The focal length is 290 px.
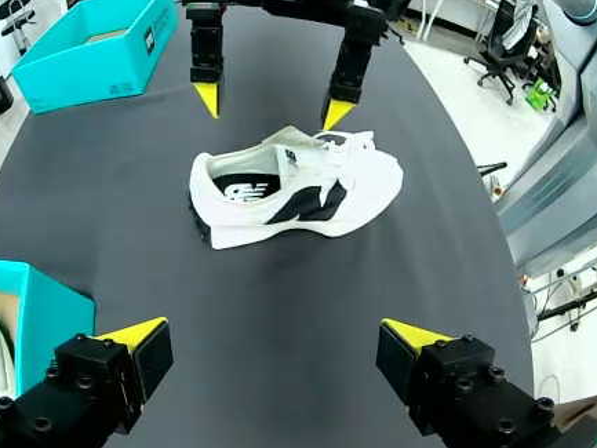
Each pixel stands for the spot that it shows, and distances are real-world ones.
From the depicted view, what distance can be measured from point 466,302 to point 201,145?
0.474 metres

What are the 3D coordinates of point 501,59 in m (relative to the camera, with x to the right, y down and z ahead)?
(1.964, -1.509, 1.930)

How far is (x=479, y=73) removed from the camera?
2367 millimetres

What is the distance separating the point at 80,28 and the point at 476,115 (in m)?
2.512

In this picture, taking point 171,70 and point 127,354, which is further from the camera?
point 171,70

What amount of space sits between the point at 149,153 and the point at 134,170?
3.8 cm

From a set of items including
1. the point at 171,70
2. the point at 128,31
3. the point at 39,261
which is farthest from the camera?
the point at 171,70

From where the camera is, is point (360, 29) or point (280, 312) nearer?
point (360, 29)

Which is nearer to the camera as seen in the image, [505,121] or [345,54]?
[345,54]

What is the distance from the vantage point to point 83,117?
428mm

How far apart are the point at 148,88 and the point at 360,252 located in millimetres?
500

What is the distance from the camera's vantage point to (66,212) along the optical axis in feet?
1.119

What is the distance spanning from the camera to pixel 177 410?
0.261m

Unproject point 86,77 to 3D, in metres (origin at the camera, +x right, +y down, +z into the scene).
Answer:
(-0.402, -0.280, 0.395)

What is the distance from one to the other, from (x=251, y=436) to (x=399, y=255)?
11.85 inches

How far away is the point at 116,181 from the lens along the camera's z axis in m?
0.379

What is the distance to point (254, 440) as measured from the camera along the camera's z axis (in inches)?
10.25

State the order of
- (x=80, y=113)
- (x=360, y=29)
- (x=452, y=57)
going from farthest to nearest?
(x=452, y=57)
(x=80, y=113)
(x=360, y=29)

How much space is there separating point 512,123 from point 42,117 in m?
3.066

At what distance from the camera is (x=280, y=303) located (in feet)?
1.114

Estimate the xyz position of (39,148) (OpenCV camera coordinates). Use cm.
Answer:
(-50.0, -14.4, 38.4)

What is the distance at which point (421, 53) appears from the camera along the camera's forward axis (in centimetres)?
226.9

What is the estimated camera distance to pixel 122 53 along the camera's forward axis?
37.5 cm
